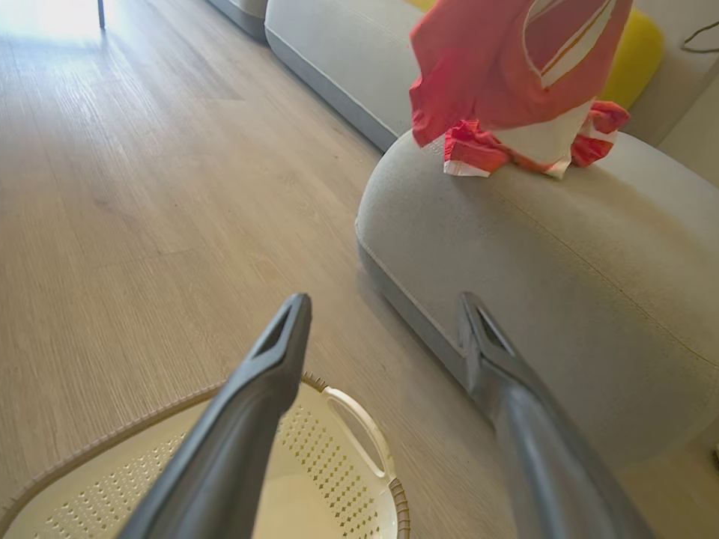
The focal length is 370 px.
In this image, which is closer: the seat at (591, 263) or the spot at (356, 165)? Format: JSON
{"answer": "seat at (591, 263)"}
